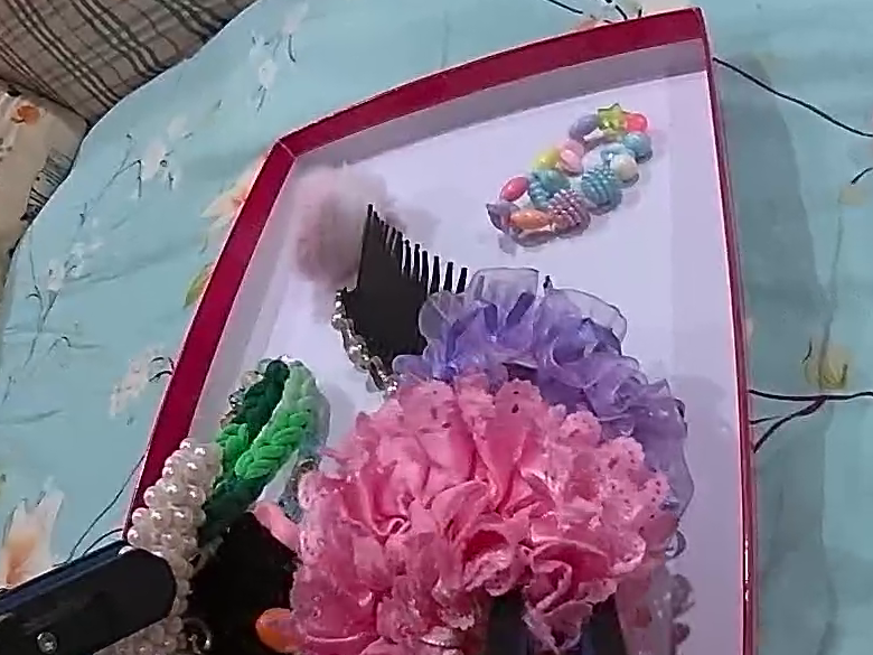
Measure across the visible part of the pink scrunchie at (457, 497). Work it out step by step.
True size: about 7.2 cm
Edge pixels: (292, 605), (639, 446)
Size in pixels = sqrt((639 - 292)^2 + (605 - 446)^2) = 382 px
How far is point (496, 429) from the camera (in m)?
0.12
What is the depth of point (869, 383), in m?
0.16
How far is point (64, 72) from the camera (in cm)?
47.6
